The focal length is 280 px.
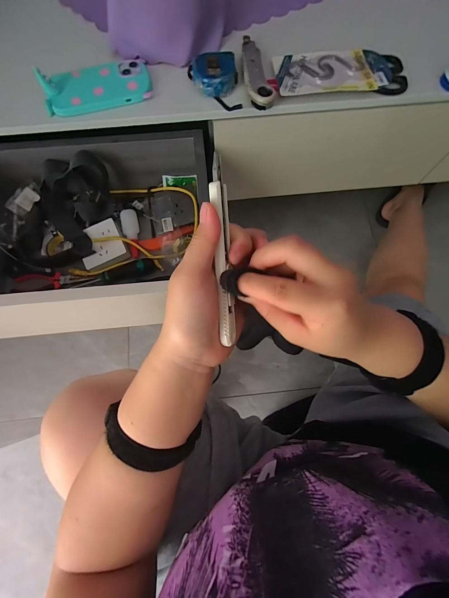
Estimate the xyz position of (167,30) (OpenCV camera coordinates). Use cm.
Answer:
(-8.7, -41.0, 42.2)

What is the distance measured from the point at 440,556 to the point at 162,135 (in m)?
0.62

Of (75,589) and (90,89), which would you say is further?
(90,89)

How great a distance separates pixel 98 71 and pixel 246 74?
0.774ft

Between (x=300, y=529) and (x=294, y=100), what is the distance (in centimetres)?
54.2

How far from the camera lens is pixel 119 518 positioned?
217mm

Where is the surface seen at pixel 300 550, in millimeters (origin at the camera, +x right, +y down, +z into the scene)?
(51, 169, 186)

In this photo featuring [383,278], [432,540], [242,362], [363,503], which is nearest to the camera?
[432,540]

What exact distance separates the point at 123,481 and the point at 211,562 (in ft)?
0.27

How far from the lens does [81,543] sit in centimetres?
21.9

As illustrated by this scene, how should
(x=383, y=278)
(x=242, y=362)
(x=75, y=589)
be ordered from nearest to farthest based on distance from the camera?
(x=75, y=589)
(x=383, y=278)
(x=242, y=362)

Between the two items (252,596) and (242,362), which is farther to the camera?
(242,362)

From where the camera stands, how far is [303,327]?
0.673ft

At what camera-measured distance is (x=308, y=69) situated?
17.48 inches

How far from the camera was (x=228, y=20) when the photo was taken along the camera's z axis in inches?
18.04

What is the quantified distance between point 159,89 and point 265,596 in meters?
0.62

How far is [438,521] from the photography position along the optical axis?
0.540 feet

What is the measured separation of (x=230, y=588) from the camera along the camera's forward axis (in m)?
0.17

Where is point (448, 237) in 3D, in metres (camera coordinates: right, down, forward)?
(0.735, -0.202, 0.906)

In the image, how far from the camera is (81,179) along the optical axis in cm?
54.5

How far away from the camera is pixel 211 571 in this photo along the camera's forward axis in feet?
0.60

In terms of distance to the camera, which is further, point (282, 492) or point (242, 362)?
point (242, 362)

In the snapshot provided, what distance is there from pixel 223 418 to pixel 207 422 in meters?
0.02
